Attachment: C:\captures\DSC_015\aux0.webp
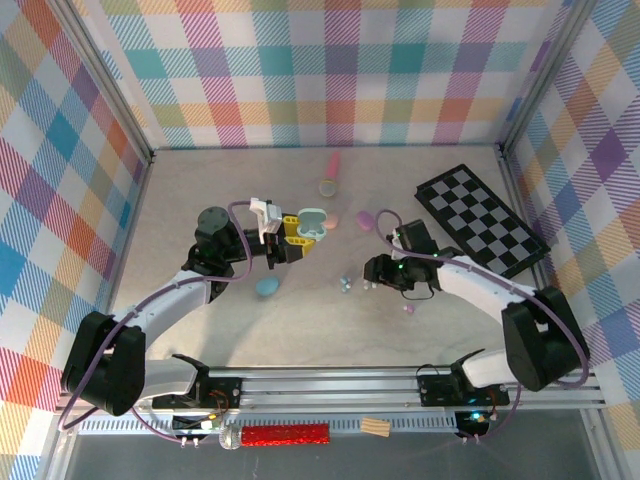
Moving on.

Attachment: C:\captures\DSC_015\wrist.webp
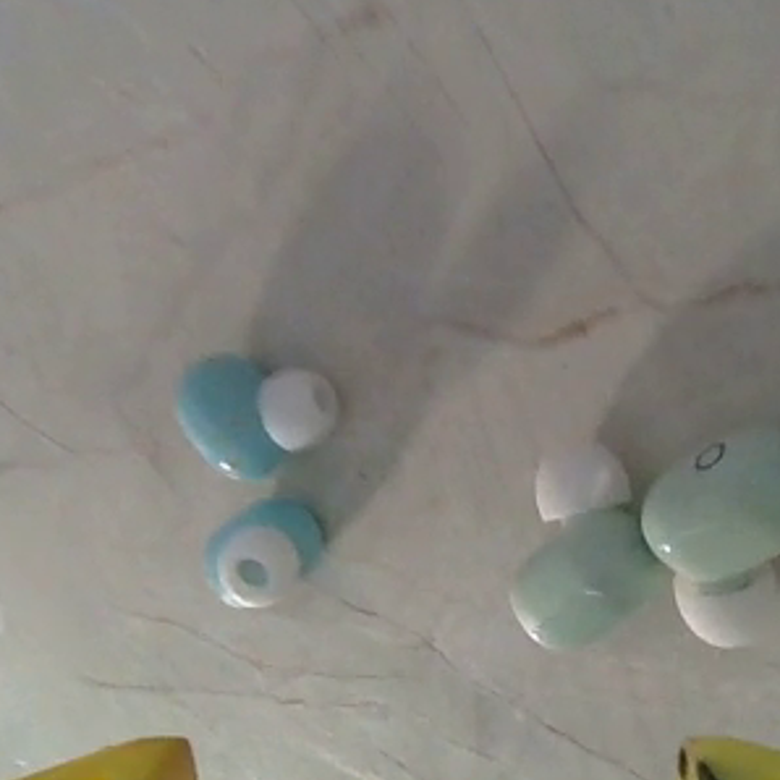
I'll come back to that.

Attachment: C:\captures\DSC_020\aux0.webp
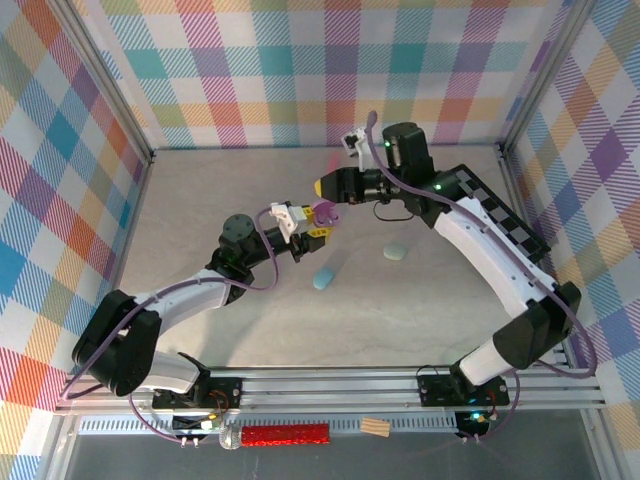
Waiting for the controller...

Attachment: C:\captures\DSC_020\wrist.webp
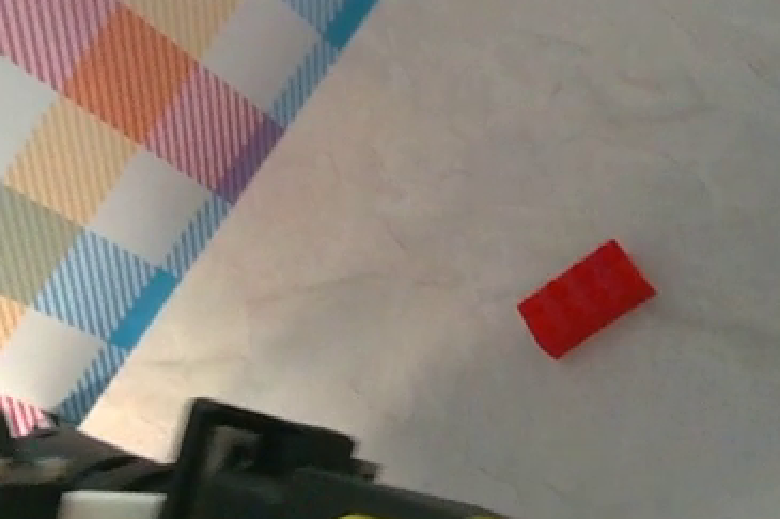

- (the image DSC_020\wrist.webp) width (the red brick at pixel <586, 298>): 1.5 inches
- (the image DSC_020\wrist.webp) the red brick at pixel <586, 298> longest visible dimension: 2.5 inches
